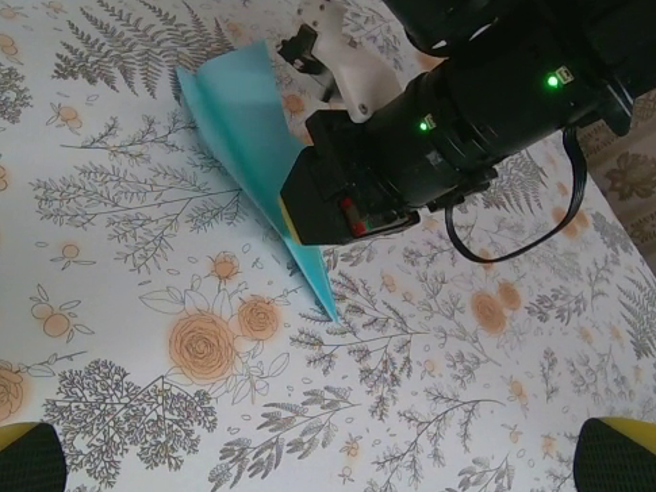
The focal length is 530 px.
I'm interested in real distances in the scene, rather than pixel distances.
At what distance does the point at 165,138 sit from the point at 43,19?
0.111m

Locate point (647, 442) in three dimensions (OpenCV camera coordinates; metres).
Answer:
(0.047, 0.029, 0.079)

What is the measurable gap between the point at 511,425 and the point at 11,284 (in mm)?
356

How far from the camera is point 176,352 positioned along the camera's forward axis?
287 mm

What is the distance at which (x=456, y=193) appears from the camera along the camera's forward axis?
0.281 m

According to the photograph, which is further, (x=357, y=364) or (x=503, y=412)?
(x=503, y=412)

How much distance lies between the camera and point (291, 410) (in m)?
0.310

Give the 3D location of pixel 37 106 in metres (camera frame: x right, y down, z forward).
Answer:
(-0.175, -0.084, 0.308)

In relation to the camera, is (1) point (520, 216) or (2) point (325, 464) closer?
(2) point (325, 464)

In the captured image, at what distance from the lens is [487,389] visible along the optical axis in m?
0.411

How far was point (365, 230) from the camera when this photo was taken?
270 mm

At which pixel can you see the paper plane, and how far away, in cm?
(242, 145), 36.3 cm

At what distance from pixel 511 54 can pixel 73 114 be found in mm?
254

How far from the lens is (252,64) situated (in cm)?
37.5

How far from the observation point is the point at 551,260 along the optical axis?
0.552 m

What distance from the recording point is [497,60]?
0.223 meters

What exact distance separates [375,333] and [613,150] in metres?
0.555

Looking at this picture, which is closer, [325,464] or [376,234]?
[376,234]
